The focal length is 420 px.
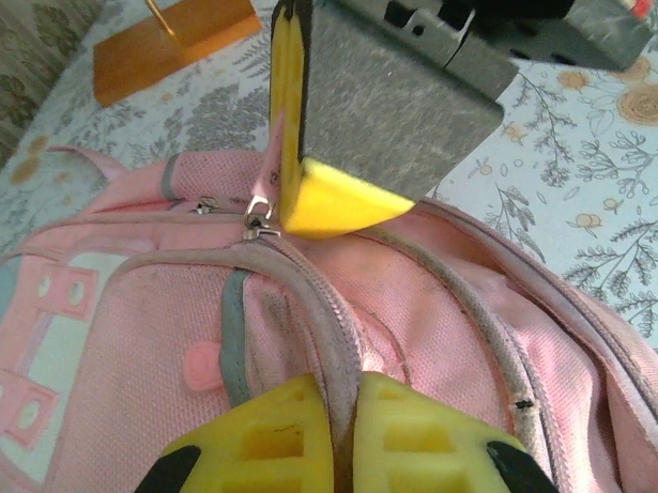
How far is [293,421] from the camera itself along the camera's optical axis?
0.072m

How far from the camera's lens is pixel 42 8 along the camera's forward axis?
583 millimetres

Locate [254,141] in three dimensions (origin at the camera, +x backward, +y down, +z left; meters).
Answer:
(-0.389, -0.098, 0.070)

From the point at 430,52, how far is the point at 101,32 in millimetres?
668

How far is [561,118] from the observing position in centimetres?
30.2

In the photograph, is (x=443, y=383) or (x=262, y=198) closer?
(x=443, y=383)

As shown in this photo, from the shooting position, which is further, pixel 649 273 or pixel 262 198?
pixel 649 273

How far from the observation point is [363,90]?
9.7 centimetres

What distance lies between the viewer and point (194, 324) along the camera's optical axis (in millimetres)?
131

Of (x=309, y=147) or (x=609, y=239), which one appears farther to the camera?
(x=609, y=239)

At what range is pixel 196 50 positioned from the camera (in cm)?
47.8

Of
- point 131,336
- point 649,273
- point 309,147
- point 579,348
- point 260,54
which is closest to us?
point 309,147

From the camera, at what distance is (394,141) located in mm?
105

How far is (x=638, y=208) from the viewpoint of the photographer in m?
0.253

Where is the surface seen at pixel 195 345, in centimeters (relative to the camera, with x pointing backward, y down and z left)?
(-12.8, 3.0, 4.1)

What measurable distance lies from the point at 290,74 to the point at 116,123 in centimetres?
44.0

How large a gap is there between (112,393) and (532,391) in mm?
126

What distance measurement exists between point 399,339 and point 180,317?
0.070 metres

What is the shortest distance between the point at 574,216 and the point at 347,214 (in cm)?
21.0

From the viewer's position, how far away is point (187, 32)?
1.618 feet

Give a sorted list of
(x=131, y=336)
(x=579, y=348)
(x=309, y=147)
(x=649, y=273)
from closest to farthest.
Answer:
1. (x=309, y=147)
2. (x=579, y=348)
3. (x=131, y=336)
4. (x=649, y=273)

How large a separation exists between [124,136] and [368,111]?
0.435 meters

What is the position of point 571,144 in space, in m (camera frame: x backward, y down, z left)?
(-0.289, -0.072, -0.171)
